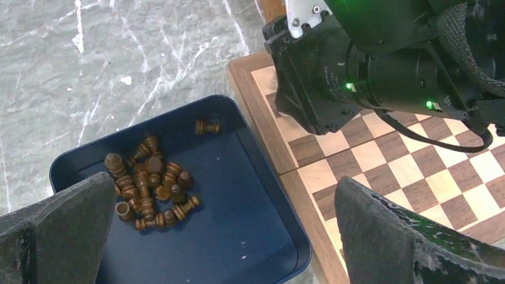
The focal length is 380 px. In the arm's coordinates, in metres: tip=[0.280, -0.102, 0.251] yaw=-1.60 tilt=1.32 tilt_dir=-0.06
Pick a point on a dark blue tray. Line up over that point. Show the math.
Dark blue tray: at (181, 274)
Spot straight below the gripper: (203, 258)
Gap right in the picture ≈ -0.021 m
Gap up in the picture ≈ -0.016 m
Picture right, in the arm's axes = (cos(yaw), sin(yaw)) = (cos(-1.60), sin(-1.60)) = (-0.029, -1.000)
Picture up, in the arm's axes = (-sin(yaw), cos(yaw)) = (1.000, -0.029)
Move = gap right × picture right + gap up × picture up = -0.021 × (-0.029, -1.000) + (-0.016) × (1.000, -0.029) = (-0.015, 0.021) m
Goal = tip + move = (0.280, -0.102) + (-0.015, 0.021) = (0.265, -0.081) m
Distance to move = √((-0.015)² + 0.021²) = 0.026 m
Lined up already (within 0.02 m)? 0.026 ≥ 0.02, so no
